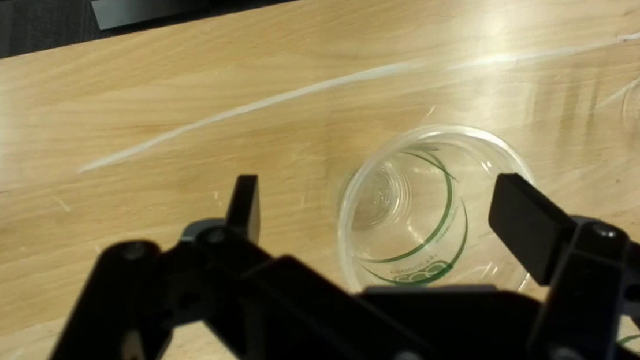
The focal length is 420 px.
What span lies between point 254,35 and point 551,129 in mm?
218

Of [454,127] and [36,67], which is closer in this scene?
[36,67]

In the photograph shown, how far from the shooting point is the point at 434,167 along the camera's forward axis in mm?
294

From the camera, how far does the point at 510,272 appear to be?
31.1cm

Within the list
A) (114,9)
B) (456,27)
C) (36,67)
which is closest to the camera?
(36,67)

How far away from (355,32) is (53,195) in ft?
0.70

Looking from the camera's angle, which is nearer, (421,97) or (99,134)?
(99,134)

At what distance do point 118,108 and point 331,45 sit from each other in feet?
0.46

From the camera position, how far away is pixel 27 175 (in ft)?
0.81

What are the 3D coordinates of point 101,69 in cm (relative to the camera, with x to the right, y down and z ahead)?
(-13.2, -6.7, 25.2)

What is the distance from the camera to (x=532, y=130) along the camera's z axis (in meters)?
0.30

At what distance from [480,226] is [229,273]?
0.25 meters

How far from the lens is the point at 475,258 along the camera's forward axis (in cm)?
30.5

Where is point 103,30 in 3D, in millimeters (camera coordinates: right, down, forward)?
(-492, -340, 945)

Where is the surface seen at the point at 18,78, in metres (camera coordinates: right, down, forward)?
(-0.177, -0.060, 0.244)

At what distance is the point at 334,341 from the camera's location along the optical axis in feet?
0.24

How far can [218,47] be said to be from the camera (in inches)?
10.35

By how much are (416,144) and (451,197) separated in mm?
45

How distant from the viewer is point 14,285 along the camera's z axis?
0.25 meters

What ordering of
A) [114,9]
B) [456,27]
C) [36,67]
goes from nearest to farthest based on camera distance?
[36,67] → [456,27] → [114,9]

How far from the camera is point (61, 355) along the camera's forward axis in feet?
0.24

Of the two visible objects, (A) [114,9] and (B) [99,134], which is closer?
(B) [99,134]
